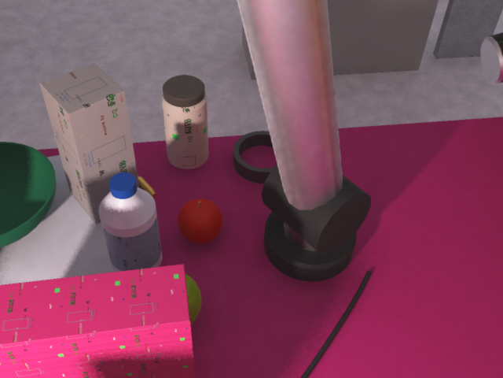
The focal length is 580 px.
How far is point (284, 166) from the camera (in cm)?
61.8
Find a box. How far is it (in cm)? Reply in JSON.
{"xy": [89, 133], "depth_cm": 69.5}
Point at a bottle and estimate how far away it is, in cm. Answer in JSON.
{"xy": [130, 225], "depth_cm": 66.7}
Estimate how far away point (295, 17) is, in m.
0.440
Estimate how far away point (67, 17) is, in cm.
262.7
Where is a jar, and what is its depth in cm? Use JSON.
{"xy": [185, 121], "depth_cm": 80.7}
